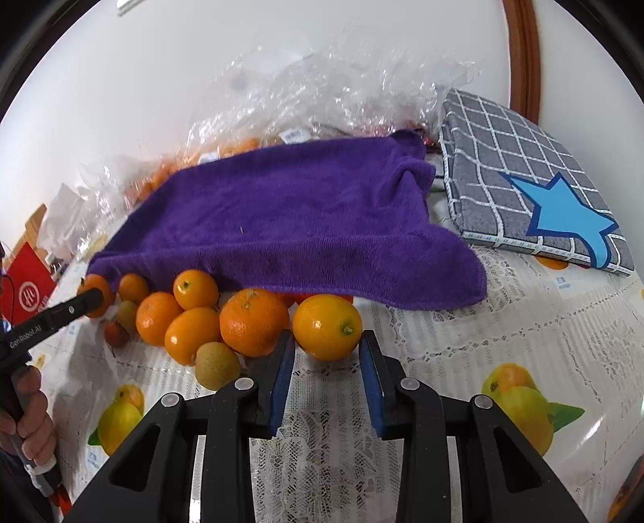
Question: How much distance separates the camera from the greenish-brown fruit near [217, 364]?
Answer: 115 millimetres

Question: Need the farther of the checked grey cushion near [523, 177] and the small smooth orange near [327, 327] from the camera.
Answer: the checked grey cushion

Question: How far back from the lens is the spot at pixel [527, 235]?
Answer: 145 millimetres

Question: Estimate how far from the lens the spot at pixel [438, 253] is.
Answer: 128 millimetres

